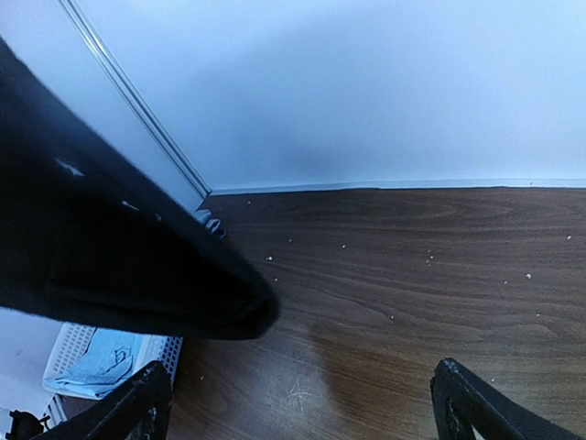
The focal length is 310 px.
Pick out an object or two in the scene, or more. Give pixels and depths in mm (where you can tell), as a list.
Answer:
- basket (69,344): 510 mm
- black shirt (110,266)

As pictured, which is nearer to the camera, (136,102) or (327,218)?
(327,218)

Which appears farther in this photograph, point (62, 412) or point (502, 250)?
point (62, 412)

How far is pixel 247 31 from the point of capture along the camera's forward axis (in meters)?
0.46

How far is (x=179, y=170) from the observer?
0.86 meters

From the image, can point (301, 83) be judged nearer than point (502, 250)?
No

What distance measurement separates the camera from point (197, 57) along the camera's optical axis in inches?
21.50

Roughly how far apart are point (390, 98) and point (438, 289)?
0.948 feet

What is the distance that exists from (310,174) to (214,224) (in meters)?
0.23

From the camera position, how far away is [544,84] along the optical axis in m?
0.30

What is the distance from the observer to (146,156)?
2.548ft

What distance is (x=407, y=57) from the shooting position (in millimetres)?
380

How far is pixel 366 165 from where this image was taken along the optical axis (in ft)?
1.86

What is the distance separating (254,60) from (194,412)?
58.3 centimetres

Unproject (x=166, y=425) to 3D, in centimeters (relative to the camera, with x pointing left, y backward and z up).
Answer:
(4.5, -8.3, -7.1)

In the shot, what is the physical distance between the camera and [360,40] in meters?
0.39

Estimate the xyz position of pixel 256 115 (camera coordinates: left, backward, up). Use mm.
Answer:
(82, -602, 206)

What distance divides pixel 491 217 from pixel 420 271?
13.5 centimetres
